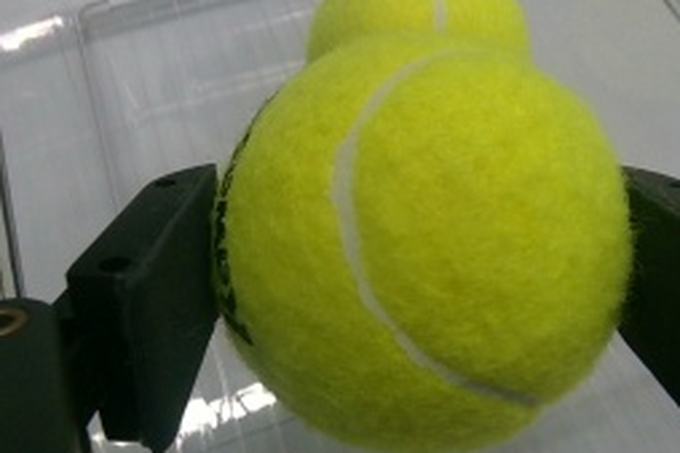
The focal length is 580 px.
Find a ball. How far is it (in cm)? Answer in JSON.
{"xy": [429, 237], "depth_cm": 7.7}
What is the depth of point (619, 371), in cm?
17.7
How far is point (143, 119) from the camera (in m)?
0.21
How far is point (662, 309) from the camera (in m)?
0.09
